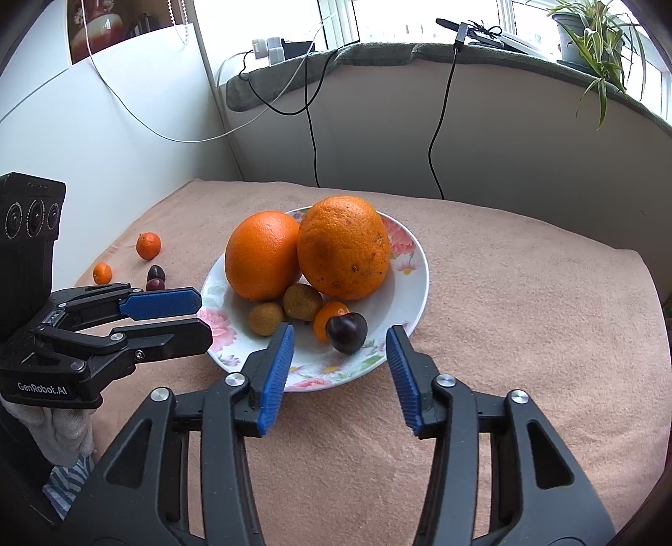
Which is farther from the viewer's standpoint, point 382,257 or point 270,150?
point 270,150

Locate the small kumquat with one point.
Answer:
[325, 315]

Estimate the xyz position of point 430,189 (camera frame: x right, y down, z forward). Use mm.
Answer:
(159, -130, 407)

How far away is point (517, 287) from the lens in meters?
0.179

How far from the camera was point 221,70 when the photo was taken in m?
0.444

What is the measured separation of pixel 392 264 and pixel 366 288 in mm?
37

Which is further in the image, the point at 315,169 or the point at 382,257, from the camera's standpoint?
the point at 315,169

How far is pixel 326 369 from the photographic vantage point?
142 millimetres

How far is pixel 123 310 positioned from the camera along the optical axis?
4.97 inches

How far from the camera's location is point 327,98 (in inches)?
14.87

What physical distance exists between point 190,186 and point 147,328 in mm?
485

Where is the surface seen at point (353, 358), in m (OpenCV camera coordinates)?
(0.009, 0.055, 0.146)

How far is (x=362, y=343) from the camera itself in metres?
0.148

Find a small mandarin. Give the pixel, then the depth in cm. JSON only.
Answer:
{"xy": [148, 246], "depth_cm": 29.9}

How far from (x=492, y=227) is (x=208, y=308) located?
280 millimetres

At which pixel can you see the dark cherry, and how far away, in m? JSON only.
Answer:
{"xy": [347, 333], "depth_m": 0.142}

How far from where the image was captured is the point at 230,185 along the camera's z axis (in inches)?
16.65

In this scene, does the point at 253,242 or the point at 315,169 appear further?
the point at 315,169

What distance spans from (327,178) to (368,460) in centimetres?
47.7

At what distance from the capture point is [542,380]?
0.398ft
